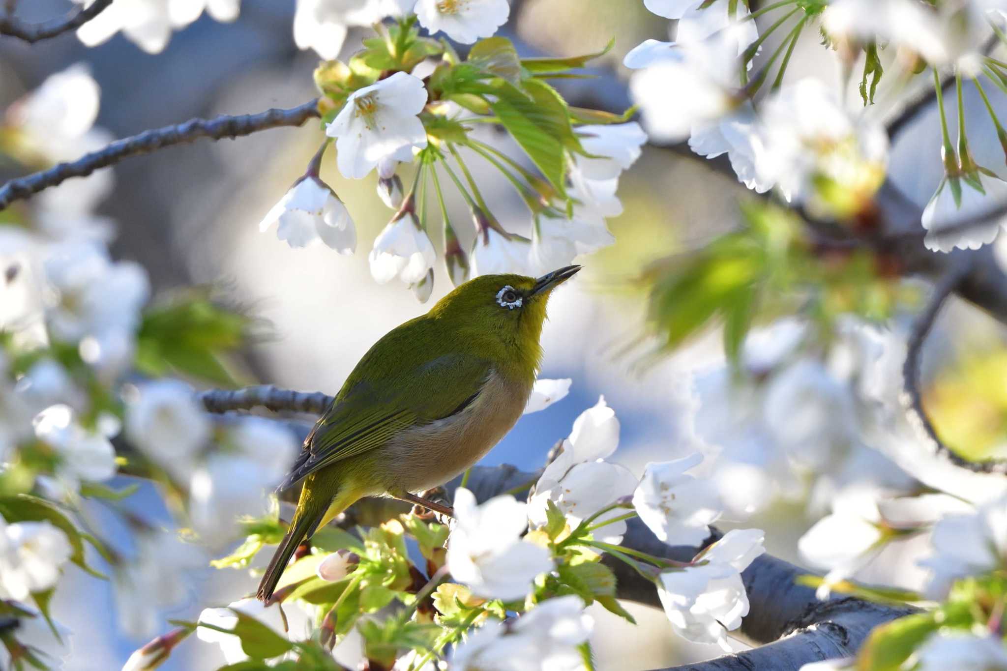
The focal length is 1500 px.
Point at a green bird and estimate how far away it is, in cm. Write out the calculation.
Position in the image: (421, 404)
Edges: (258, 595), (578, 266)
Size in pixels = sqrt((578 - 258)^2 + (595 - 266)^2) = 459 px
Real size: about 11.0 cm
Depth = focal length * real size / size in pixels = 1500 * 11.0 / 459 = 35.9 cm
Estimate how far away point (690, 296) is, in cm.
20.2
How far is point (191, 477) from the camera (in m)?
0.211
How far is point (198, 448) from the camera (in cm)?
21.0
